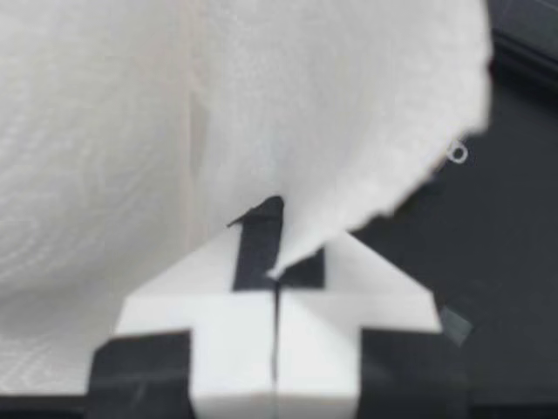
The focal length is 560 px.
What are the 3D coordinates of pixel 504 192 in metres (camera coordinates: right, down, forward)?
(0.169, -0.019, 0.410)

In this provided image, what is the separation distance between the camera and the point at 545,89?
19.09 inches

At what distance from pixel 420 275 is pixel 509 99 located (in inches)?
8.29

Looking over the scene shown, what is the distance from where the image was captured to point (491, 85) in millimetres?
483

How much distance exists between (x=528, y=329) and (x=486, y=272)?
0.043 metres

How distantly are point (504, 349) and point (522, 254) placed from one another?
76 mm

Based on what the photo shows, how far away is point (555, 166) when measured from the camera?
433mm

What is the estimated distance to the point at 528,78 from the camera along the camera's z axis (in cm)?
48.9

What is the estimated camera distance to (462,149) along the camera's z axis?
1.421 ft

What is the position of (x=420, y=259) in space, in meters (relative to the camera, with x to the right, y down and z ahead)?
(0.095, 0.028, 0.366)

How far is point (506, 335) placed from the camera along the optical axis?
340 millimetres

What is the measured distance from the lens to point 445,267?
14.34 inches

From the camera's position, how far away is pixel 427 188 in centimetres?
40.5

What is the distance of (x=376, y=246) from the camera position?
1.208 feet

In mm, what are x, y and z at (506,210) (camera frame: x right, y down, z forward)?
(166, -5, 399)
